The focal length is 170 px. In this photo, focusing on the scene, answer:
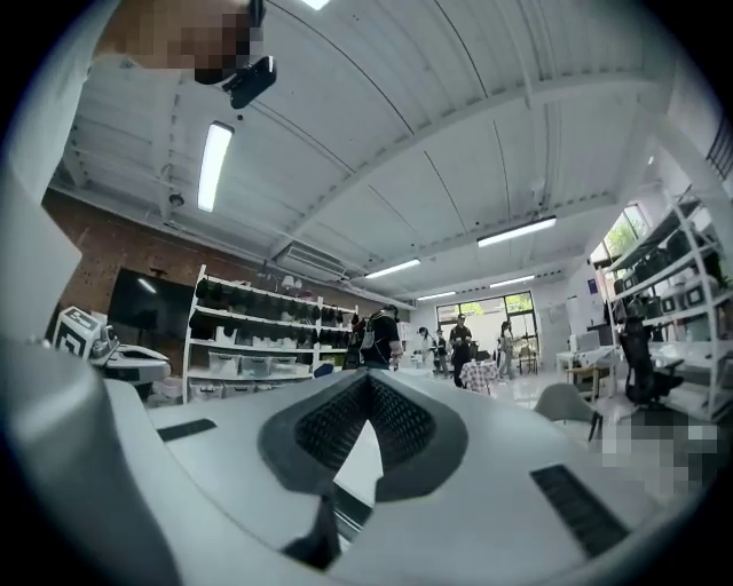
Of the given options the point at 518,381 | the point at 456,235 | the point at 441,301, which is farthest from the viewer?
the point at 441,301

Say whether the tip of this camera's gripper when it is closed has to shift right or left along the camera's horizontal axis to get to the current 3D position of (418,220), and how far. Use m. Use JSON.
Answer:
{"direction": "right", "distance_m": 0.754}

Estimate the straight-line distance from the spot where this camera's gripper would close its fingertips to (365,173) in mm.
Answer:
1933

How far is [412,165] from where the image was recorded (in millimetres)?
1623

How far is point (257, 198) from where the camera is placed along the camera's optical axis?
199.7 cm

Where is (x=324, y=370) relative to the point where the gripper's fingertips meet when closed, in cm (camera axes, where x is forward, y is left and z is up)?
(249.9, 72.4, -131.0)

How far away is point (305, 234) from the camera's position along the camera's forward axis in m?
2.858

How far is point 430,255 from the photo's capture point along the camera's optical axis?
311.9 cm

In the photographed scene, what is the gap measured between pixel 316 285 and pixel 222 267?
2041mm

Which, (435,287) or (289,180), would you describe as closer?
(289,180)

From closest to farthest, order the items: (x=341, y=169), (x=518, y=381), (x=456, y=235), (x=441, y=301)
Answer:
(x=341, y=169) → (x=456, y=235) → (x=518, y=381) → (x=441, y=301)

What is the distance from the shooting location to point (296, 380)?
2589mm

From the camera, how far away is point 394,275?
14.835ft

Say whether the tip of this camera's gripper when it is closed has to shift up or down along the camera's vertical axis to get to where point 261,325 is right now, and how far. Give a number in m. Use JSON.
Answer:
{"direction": "down", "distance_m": 0.547}

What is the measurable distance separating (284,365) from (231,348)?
0.873m

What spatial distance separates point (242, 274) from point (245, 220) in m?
0.996

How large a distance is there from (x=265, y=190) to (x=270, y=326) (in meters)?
1.989

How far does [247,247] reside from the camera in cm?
301.5

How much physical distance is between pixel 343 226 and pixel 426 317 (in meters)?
4.156

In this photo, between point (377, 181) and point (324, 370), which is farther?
point (324, 370)

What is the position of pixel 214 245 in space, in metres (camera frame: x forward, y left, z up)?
(2.372, 2.689, 0.713)

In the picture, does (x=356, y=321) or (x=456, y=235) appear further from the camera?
(x=356, y=321)

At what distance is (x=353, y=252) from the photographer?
3451mm

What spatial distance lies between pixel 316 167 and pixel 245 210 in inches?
55.38

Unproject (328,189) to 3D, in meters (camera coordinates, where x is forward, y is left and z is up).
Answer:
(1.959, 0.517, 1.209)

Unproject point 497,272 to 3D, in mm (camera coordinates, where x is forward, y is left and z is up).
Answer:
(3878, -3301, 350)

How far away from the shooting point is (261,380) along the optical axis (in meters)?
2.181
